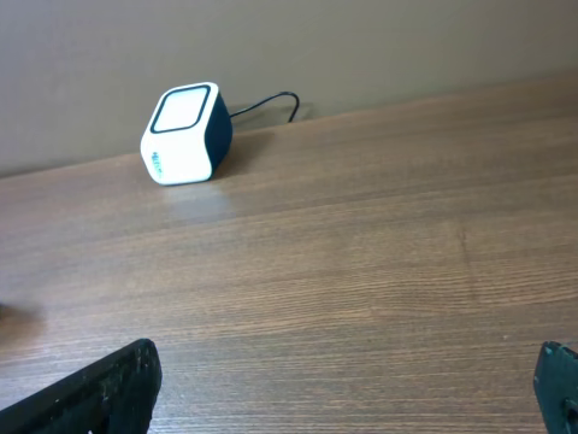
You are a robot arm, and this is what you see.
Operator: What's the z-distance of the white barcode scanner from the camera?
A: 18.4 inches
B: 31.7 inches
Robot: A: 18.4 inches
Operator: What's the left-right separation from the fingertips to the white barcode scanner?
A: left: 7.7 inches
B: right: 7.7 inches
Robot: A: left: 7.7 inches
